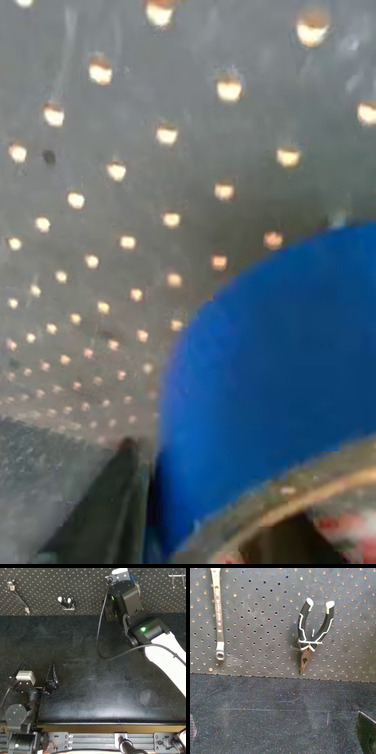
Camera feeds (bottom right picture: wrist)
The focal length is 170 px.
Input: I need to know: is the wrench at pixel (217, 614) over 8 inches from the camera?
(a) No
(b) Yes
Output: b
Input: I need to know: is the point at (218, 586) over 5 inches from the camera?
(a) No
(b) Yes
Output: b
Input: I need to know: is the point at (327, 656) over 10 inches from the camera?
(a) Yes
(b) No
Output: a
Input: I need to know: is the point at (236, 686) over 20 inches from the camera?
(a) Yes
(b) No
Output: b
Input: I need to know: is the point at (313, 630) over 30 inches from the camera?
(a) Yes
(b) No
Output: b
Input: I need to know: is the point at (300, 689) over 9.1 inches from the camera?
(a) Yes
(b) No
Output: a
